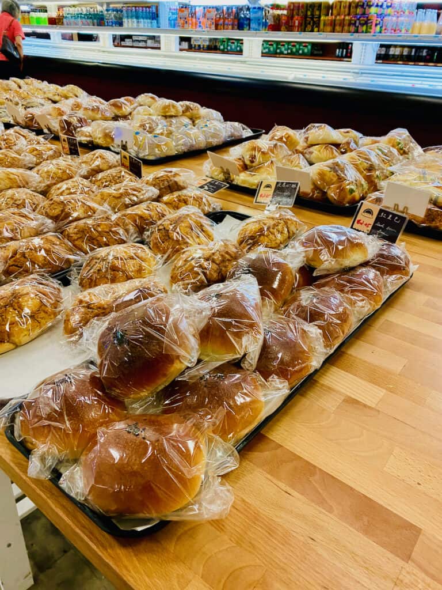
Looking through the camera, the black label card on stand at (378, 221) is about 1.004 meters away.
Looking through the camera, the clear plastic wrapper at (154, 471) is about 0.587 meters away.
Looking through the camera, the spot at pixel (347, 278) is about 0.889 meters away.
